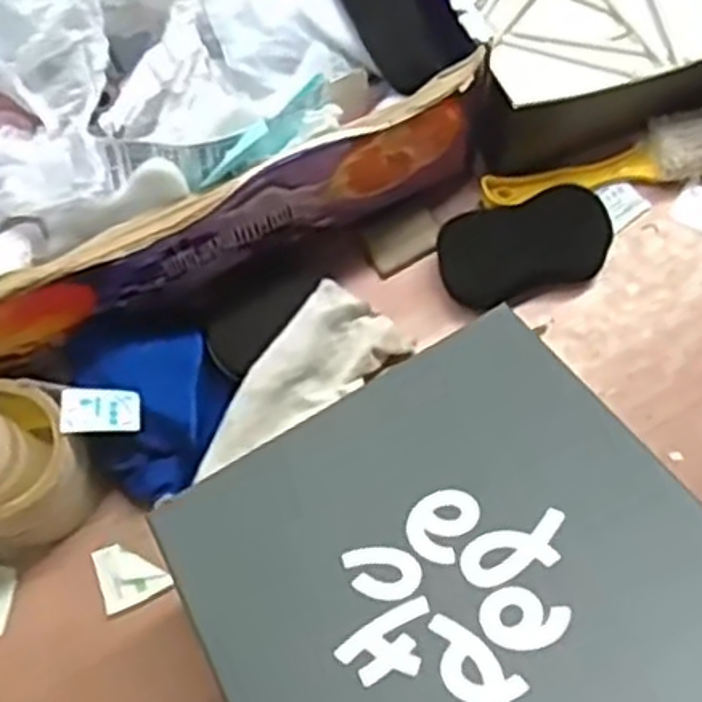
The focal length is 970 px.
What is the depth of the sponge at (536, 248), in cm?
70.1
